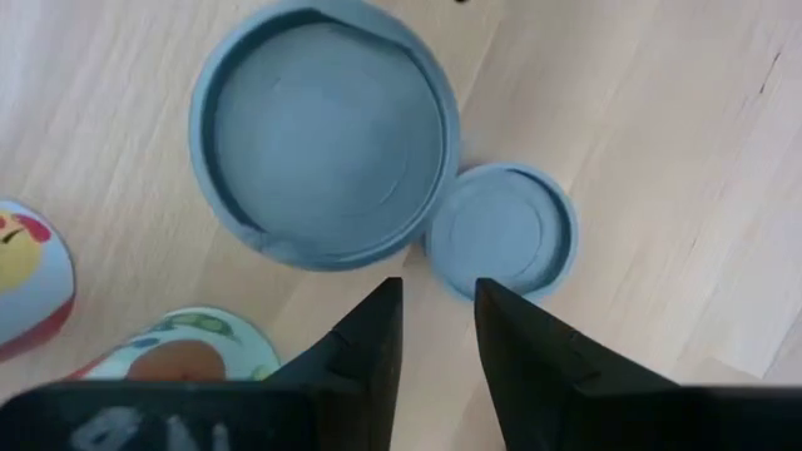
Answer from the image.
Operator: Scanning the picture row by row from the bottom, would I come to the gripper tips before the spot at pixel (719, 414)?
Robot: No.
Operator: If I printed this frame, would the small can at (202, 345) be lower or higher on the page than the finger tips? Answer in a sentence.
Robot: The small can at (202, 345) is lower in the frame.
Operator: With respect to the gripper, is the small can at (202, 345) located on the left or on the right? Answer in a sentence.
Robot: To reach the small can at (202, 345), the hand has to go left.
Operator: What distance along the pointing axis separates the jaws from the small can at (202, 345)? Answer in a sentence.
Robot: Measured along the approach axis, the fingertips are short of the small can at (202, 345) by 0.6 in.
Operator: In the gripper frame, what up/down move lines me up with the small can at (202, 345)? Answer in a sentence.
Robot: The TCP, moving up or down in the tool frame to center on the small can at (202, 345), needs to go 1.1 in down.
